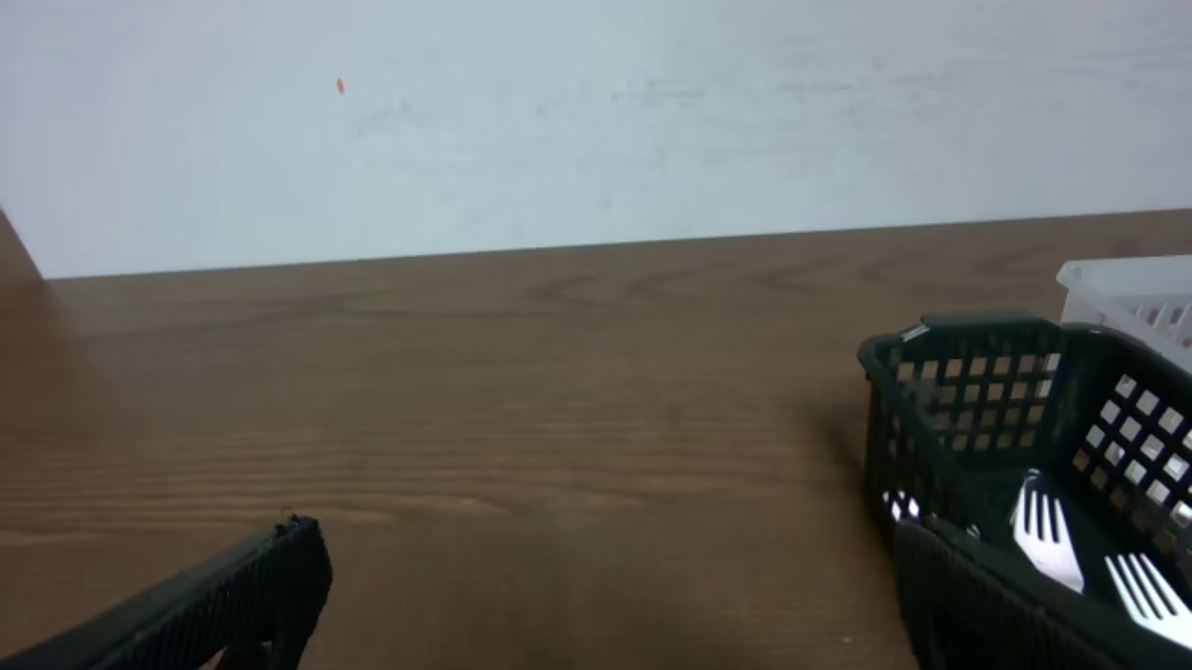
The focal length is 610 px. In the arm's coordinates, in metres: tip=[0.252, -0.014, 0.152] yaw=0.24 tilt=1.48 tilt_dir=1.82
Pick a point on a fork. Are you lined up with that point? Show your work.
Fork: pixel (1157, 611)
Spot straight below the gripper: below the image
Error right in the image ≈ 0.226 m
Error up in the image ≈ 0.092 m
Image right, in the arm's axes = (cos(yaw), sin(yaw)) = (cos(0.24), sin(0.24)) = (0.971, 0.238)
Image up, in the arm's axes = (-sin(yaw), cos(yaw)) = (-0.238, 0.971)
Move = error right · image right + error up · image up = 0.226 · (0.971, 0.238) + 0.092 · (-0.238, 0.971) = (0.198, 0.143) m
New position = tip + move = (0.252, -0.014) + (0.198, 0.143) = (0.450, 0.129) m
Length of the move = √(0.198² + 0.143²) = 0.244 m
Lined up (within 0.02 m)? 0.244 ≥ 0.02, so no
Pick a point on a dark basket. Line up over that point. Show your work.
Dark basket: pixel (1015, 397)
Spot straight below the gripper: below the image
Error right in the image ≈ 0.206 m
Error up in the image ≈ 0.179 m
Image right, in the arm's axes = (cos(yaw), sin(yaw)) = (cos(0.24), sin(0.24)) = (0.971, 0.238)
Image up, in the arm's axes = (-sin(yaw), cos(yaw)) = (-0.238, 0.971)
Move = error right · image right + error up · image up = 0.206 · (0.971, 0.238) + 0.179 · (-0.238, 0.971) = (0.157, 0.223) m
New position = tip + move = (0.252, -0.014) + (0.157, 0.223) = (0.409, 0.209) m
Length of the move = √(0.157² + 0.223²) = 0.273 m
Lined up already (within 0.02 m)? 0.273 ≥ 0.02, so no
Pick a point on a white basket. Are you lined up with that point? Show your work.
White basket: pixel (1120, 280)
Spot straight below the gripper: below the image
Error right in the image ≈ 0.291 m
Error up in the image ≈ 0.244 m
Image right, in the arm's axes = (cos(yaw), sin(yaw)) = (cos(0.24), sin(0.24)) = (0.971, 0.238)
Image up, in the arm's axes = (-sin(yaw), cos(yaw)) = (-0.238, 0.971)
Move = error right · image right + error up · image up = 0.291 · (0.971, 0.238) + 0.244 · (-0.238, 0.971) = (0.224, 0.306) m
New position = tip + move = (0.252, -0.014) + (0.224, 0.306) = (0.476, 0.292) m
Length of the move = √(0.224² + 0.306²) = 0.379 m
Lined up (within 0.02 m)? 0.379 ≥ 0.02, so no
